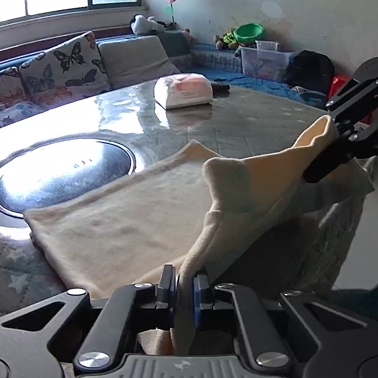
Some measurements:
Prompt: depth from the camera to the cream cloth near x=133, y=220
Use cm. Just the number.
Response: 34.2

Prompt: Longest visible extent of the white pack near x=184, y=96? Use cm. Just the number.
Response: 14.0

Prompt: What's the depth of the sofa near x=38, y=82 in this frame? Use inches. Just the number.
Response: 68.1

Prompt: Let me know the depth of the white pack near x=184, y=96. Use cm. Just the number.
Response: 66.2

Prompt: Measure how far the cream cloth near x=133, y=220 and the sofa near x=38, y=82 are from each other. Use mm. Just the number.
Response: 1832

